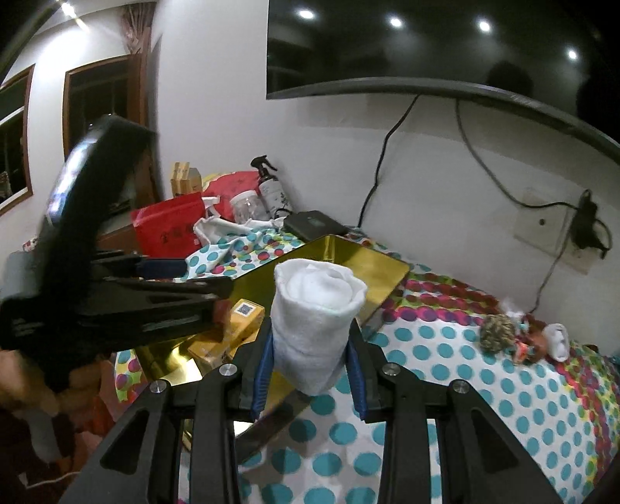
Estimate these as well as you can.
Toward the red bag at (164, 226): must the white towel at (317, 300) shift left or right in the frame?
[1] left
[2] right
1

To bring the red bag at (164, 226) to the spray bottle, should the robot move it toward the left or the right side of the image?
[1] right
[2] left
1

For grasp planning: is the width of the white towel at (317, 300) less than 5 centimeters?
[1] Yes
[2] No
1

Is the red bag at (164, 226) a place that the white towel at (317, 300) reaches by moving closer to the camera or farther from the camera?
[1] closer
[2] farther
2

The spray bottle doesn't move, so does the white towel at (317, 300) have to travel farther from the camera or closer to the camera to get to it?
[1] closer
[2] farther
2

